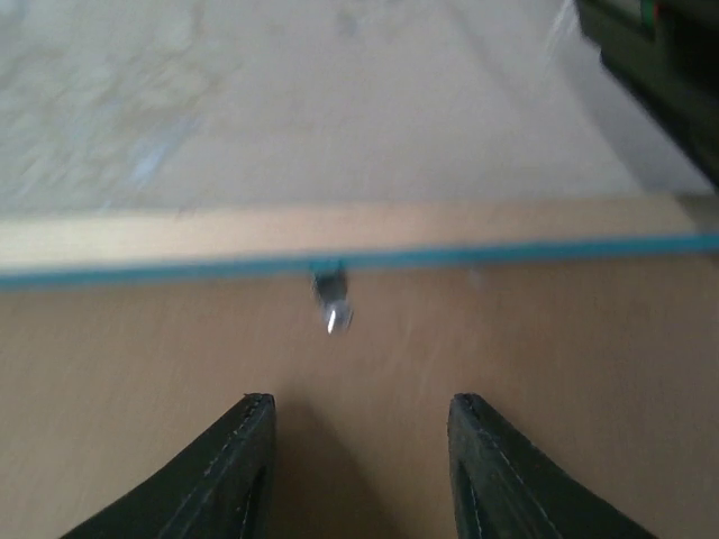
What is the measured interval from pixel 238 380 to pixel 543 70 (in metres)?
0.17

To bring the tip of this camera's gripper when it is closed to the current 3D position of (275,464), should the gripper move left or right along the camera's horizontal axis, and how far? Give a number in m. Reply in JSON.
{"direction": "left", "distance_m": 0.021}

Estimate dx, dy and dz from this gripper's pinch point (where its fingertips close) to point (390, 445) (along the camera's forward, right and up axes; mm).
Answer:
(12, 7, -10)

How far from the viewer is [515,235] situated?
0.452ft

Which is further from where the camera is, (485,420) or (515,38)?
(515,38)

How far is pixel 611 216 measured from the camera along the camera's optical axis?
144 millimetres

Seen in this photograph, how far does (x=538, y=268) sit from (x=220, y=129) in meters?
0.12

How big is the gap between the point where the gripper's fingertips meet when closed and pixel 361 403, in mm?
16

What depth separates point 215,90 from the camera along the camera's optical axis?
0.16 meters

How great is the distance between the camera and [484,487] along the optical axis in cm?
7.6

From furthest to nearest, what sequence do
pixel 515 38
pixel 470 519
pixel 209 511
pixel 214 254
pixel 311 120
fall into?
pixel 515 38
pixel 311 120
pixel 214 254
pixel 470 519
pixel 209 511

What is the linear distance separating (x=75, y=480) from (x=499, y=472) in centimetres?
9.4

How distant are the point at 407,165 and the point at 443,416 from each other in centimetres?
8.3

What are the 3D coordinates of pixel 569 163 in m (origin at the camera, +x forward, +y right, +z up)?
(0.156, 0.075, 0.037)

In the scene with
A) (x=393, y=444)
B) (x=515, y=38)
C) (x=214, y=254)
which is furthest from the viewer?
(x=515, y=38)

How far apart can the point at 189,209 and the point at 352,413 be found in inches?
3.16

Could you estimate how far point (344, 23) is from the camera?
0.615 ft

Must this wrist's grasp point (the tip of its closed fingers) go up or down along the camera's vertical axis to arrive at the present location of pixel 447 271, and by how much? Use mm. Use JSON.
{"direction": "up", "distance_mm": 32}

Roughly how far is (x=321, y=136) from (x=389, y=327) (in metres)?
0.07

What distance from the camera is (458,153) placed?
0.15 metres

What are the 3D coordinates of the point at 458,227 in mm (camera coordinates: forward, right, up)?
(138, 31, 13)

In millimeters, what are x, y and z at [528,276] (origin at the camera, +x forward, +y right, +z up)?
(133, 51, -3)

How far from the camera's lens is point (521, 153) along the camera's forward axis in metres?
0.16

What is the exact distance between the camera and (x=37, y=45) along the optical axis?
6.74 inches

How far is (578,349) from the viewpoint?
0.12 metres

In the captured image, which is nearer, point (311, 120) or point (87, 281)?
point (87, 281)

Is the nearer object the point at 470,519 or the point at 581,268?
the point at 470,519
